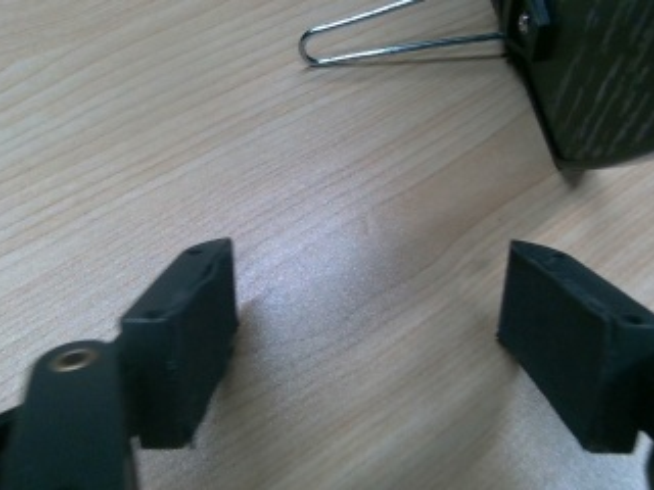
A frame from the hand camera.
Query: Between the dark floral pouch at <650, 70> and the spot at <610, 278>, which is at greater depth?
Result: spot at <610, 278>
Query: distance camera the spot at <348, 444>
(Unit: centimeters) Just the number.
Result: 9.3
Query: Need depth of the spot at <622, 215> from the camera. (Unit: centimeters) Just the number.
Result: 11.9
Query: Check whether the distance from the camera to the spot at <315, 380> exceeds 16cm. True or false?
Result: False.
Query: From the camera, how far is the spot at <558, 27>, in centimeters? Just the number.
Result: 10.4
